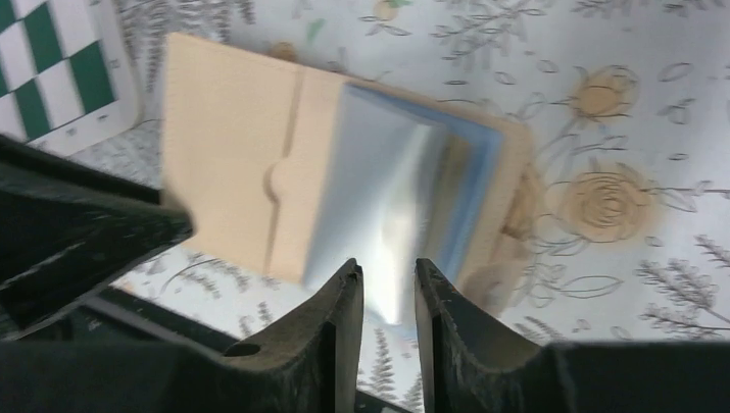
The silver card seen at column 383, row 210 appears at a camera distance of 179mm.
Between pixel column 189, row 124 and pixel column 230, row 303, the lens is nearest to pixel column 189, row 124.
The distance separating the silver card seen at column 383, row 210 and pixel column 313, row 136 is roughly 46mm.
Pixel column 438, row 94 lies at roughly 175mm from the camera.
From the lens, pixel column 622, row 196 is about 149mm away.
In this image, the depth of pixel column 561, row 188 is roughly 159mm.
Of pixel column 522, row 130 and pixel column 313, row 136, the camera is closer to pixel column 522, row 130.
